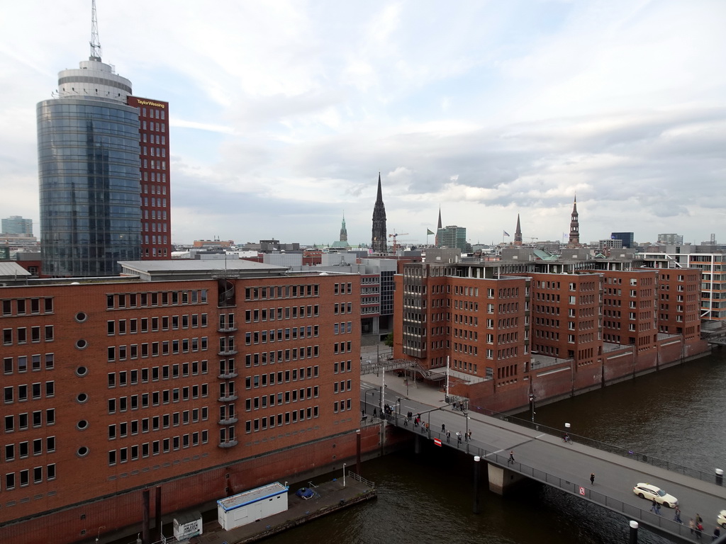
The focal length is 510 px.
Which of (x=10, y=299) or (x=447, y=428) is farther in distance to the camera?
(x=447, y=428)

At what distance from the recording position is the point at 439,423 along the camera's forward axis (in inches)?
2756

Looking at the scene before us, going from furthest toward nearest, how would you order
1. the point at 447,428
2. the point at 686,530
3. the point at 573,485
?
the point at 447,428 > the point at 573,485 > the point at 686,530

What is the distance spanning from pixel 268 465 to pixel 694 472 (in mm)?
50328

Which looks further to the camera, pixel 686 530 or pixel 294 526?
pixel 294 526

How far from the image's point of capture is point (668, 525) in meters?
43.8

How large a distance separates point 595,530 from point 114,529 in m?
47.2

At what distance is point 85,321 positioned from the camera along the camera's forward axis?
1855 inches

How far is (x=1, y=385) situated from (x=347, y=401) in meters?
37.1

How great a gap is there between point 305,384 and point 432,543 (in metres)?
22.2

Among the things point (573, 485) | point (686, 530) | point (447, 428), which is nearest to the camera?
point (686, 530)

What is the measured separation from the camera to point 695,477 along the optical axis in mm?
57031

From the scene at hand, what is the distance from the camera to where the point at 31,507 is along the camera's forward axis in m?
44.4

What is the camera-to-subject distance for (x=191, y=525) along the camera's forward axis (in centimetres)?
4897

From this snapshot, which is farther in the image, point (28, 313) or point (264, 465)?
point (264, 465)

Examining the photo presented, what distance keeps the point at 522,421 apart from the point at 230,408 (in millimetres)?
46255

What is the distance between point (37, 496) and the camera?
4466 cm

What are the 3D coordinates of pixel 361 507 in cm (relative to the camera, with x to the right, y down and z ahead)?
(-19, 2580, 5625)

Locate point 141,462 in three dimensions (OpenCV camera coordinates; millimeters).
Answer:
(-21690, 18636, 50312)

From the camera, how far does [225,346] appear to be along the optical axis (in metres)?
55.4

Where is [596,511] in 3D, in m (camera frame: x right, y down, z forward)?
(25.11, 25.72, 55.25)

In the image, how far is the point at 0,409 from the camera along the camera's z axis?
43.0 m

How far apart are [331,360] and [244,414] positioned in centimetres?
1260
